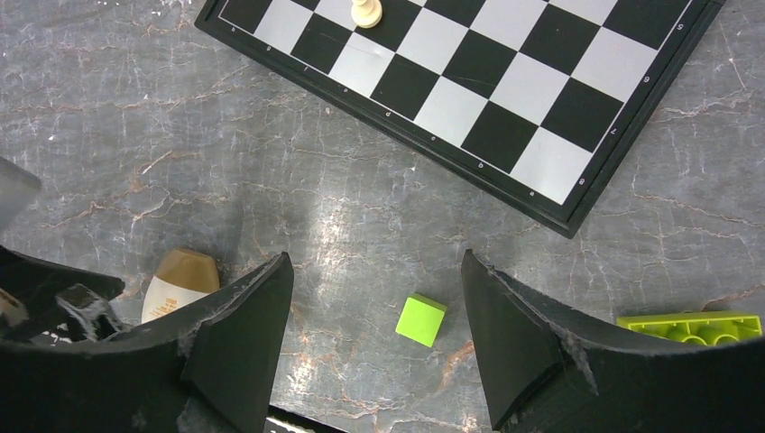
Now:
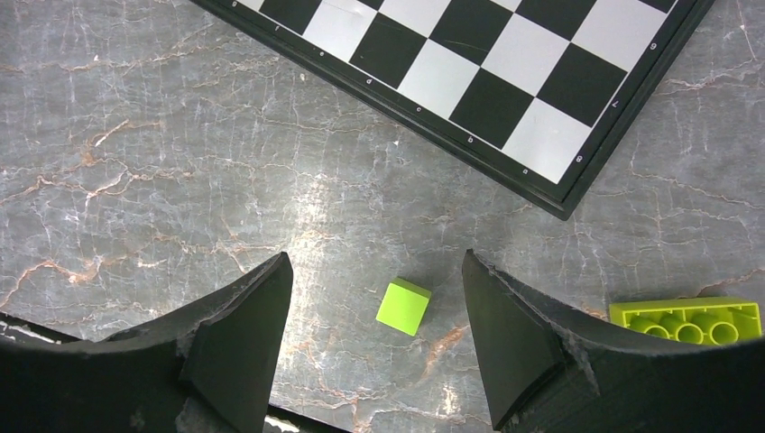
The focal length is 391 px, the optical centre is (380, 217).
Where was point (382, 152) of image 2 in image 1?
[400, 177]
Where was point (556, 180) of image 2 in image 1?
[560, 202]
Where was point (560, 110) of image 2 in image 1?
[563, 138]
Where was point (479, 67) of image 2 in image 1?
[487, 100]
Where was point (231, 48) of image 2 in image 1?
[264, 86]
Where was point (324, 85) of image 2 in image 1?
[347, 117]
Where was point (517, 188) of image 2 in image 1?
[524, 209]
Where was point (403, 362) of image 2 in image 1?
[421, 373]
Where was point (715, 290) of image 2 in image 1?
[720, 305]
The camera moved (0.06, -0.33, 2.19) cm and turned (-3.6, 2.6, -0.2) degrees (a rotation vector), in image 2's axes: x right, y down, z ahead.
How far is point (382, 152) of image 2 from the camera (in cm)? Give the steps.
Match in image 1: (400, 177)
Lens distortion: small
Without the rotation = (400, 177) rotated by (3.6, -2.6, 0.2) degrees = (383, 152)
Shift in x = 383 − 382 = 1 px, too small to triangulate
Depth ≈ 25.5 cm
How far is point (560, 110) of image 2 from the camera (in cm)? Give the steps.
Match in image 1: (563, 138)
Lens distortion: small
Without the rotation = (563, 138) rotated by (3.6, -2.6, 0.2) degrees = (545, 115)
Shift in x = 545 − 560 = -15 px
Pixels from centre = 545 − 380 = 165 px
Depth = (focal length × move right − pixels from centre × move ahead) / shift = (391 × 0.06 − 165 × 2.19) / (-15) = (23.46 − 361.35) / (-15) = -337.89 / (-15) = 22.5 cm
